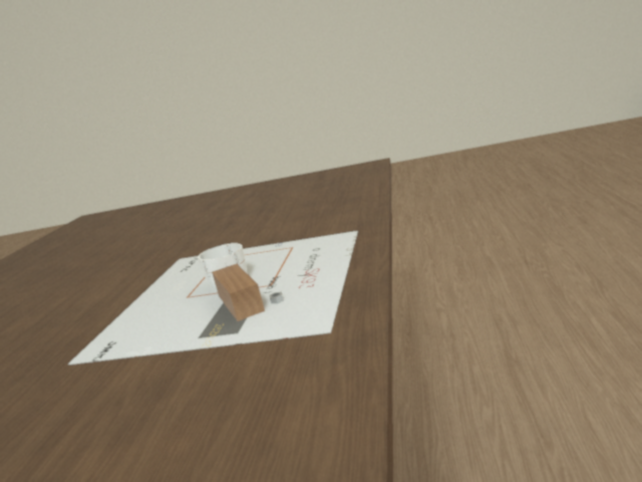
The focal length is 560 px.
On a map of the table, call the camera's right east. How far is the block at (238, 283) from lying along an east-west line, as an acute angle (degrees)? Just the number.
67
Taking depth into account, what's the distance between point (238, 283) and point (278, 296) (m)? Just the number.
0.051
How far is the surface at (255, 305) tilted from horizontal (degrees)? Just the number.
90
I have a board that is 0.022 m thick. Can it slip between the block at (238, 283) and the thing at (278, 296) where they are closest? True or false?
False
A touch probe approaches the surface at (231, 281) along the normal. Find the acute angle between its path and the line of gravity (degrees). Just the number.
0
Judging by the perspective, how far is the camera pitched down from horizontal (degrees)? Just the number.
17
